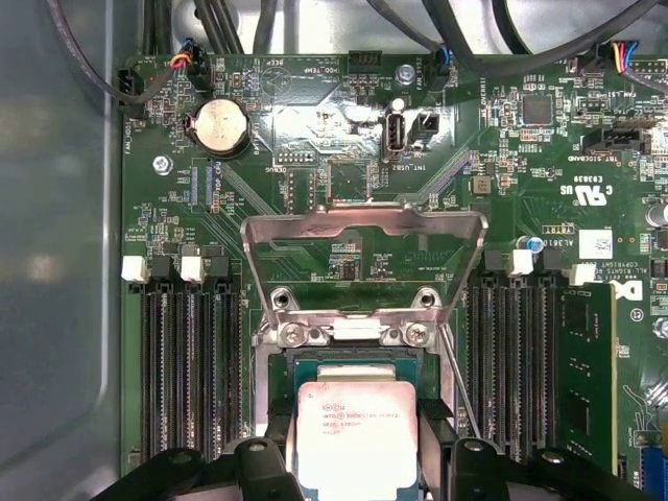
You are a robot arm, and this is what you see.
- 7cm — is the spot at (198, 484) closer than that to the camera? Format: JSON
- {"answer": false}
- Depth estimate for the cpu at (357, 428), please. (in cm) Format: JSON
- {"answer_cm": 14.3}
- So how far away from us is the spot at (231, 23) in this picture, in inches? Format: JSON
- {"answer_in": 6.9}
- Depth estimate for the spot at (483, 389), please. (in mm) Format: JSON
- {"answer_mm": 158}
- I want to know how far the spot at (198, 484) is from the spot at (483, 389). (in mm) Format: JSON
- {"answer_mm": 109}
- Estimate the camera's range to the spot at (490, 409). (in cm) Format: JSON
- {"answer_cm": 15.8}
